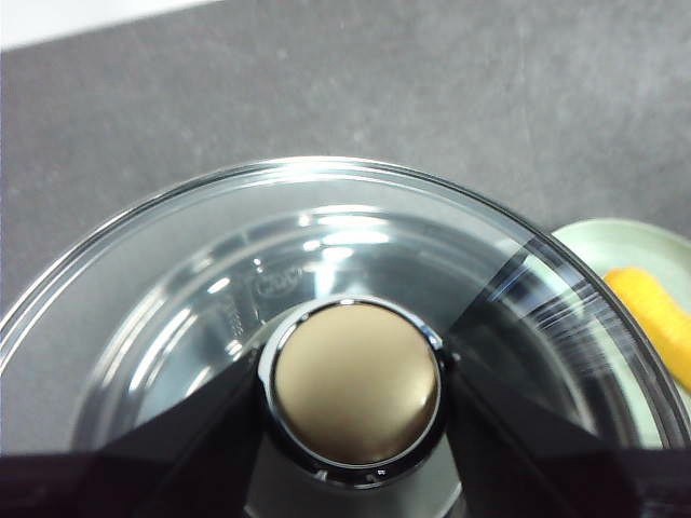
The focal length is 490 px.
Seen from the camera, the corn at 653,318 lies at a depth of 36.8 centimeters.
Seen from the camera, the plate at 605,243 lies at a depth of 43.1 centimeters.
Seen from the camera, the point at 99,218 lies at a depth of 42.2 centimeters.
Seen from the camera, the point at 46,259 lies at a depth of 39.9 centimeters.
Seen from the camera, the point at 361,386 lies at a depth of 10.2 centimeters.
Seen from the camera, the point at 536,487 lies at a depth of 7.4 centimeters.
